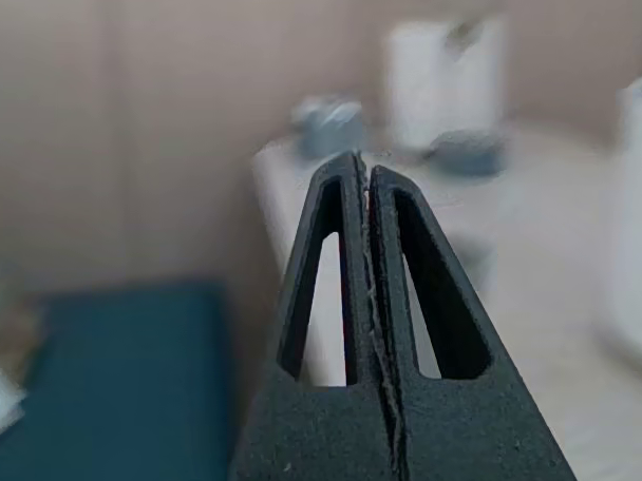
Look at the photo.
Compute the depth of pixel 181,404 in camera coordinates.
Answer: 111.6cm
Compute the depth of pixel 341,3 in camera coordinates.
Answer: 148.2cm
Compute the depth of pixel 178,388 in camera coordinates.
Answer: 116.1cm
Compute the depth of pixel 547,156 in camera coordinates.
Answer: 128.6cm
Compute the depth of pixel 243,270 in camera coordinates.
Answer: 167.2cm
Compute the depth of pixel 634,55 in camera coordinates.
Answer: 169.7cm
